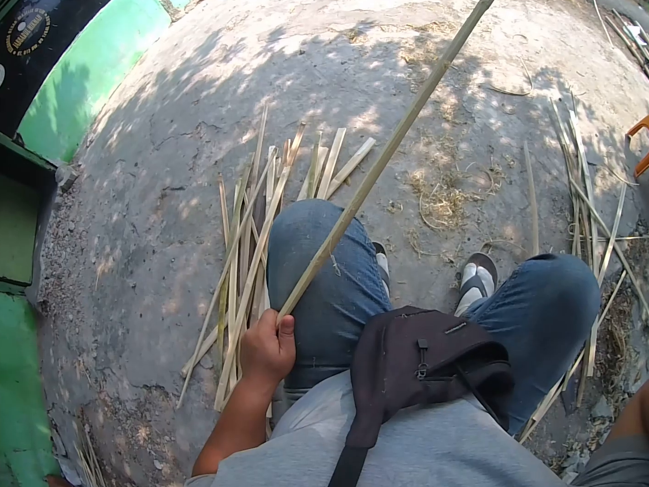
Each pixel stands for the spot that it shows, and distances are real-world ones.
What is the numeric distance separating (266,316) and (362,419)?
0.717 feet

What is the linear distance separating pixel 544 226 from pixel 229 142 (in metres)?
1.149

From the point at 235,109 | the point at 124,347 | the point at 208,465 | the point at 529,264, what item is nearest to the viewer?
the point at 208,465

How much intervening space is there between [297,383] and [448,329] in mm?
247

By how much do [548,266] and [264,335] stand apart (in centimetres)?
43.6

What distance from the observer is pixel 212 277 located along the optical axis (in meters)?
0.830

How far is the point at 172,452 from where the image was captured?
749 millimetres

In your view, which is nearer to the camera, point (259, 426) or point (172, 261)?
point (259, 426)

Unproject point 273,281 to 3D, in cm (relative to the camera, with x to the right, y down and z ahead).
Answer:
(-7.7, 5.7, 42.2)

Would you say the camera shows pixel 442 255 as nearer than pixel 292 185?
Yes

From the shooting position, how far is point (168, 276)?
33.73 inches

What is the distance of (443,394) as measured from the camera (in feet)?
0.827

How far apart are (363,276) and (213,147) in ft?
2.883

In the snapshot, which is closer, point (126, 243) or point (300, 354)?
point (300, 354)

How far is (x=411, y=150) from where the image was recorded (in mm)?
856

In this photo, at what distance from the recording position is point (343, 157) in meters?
0.868

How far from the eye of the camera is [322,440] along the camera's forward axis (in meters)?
0.225

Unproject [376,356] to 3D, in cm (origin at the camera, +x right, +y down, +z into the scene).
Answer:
(6.0, 13.0, 30.4)

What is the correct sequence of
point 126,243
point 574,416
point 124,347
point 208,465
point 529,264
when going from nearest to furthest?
point 208,465 → point 529,264 → point 574,416 → point 124,347 → point 126,243

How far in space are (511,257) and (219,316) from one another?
0.888 meters

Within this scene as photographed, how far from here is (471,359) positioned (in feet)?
1.016

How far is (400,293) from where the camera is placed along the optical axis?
749 millimetres

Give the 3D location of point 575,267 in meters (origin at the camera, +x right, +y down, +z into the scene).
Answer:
(0.365, 0.029, 0.290)
